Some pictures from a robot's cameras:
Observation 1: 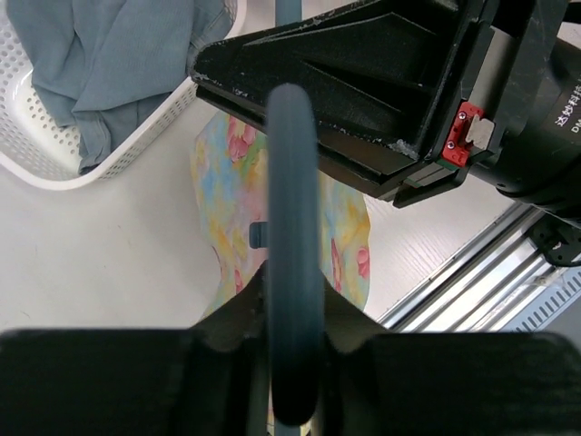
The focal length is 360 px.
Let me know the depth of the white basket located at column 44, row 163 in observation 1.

18.0 in.

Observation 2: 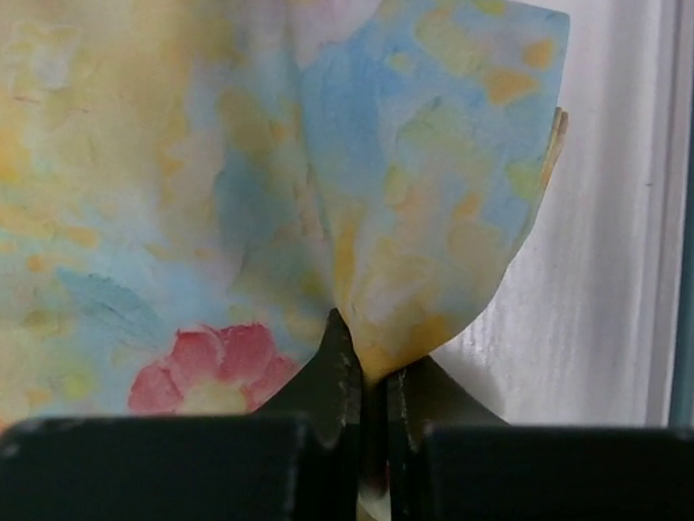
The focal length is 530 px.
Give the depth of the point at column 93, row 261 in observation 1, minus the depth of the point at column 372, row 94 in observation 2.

14.2 in.

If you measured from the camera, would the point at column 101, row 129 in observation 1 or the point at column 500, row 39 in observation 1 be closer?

The point at column 500, row 39 in observation 1.

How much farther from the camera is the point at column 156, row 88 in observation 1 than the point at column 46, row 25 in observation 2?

12.5 in.

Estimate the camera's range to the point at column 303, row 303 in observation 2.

5.8 in.

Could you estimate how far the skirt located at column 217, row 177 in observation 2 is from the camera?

5.6 in.

